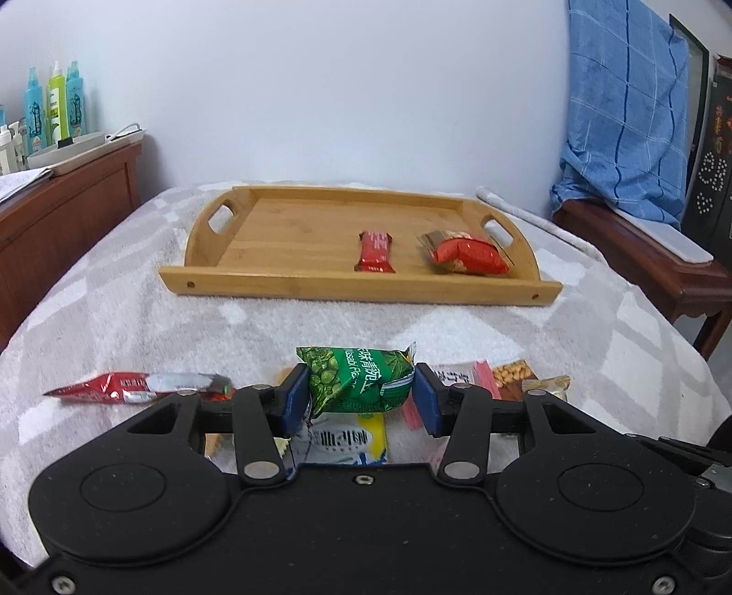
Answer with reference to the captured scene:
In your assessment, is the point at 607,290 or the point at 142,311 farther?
the point at 607,290

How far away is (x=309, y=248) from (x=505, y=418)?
0.296 metres

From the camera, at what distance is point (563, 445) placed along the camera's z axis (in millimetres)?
61

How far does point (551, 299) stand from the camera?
307 millimetres

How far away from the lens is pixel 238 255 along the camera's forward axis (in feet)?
1.092

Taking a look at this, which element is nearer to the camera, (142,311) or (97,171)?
(142,311)

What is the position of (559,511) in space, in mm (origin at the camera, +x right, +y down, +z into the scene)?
(34, 39, 43)

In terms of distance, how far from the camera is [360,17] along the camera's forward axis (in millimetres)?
515

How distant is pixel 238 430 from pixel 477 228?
0.422 m

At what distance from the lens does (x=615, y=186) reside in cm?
60.1

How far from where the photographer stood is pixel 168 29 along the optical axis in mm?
467

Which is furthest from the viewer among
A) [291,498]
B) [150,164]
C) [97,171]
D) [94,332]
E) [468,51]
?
[150,164]

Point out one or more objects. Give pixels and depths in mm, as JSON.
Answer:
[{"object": "larger red packet", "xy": [469, 253], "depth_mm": 317}, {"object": "green wasabi-pea packet", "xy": [357, 378], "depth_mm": 138}, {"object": "blanket-covered bed", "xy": [595, 330], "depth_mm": 294}, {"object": "wooden tray", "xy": [275, 286], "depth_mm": 279}, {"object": "brown peanut bar", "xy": [515, 373], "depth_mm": 230}, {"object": "small red bar", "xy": [375, 251], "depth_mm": 325}]

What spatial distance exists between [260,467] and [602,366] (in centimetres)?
31.1

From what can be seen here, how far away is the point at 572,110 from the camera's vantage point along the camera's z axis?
578 mm

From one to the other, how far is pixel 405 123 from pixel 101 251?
60.5cm

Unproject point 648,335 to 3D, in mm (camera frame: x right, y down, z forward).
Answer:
(342, 57, 301)

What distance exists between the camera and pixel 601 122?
566mm
